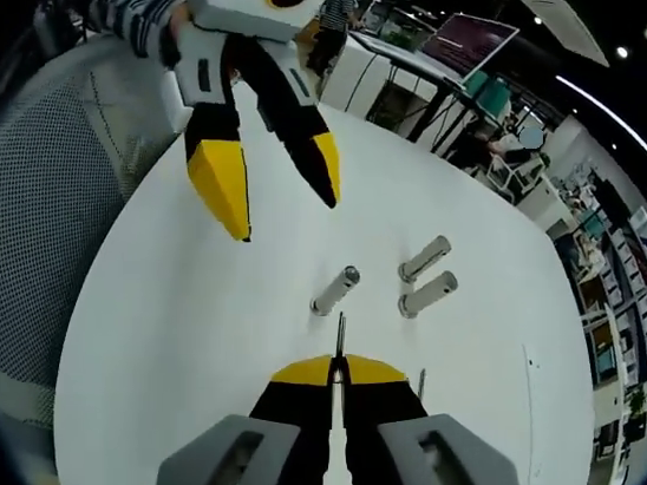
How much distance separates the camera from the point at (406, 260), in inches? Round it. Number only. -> 11
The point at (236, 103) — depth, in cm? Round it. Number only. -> 36
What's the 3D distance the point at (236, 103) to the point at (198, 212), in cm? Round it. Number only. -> 25
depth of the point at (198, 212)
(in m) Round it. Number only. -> 0.22
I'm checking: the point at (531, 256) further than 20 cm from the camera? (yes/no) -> yes
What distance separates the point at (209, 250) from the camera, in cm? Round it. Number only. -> 20
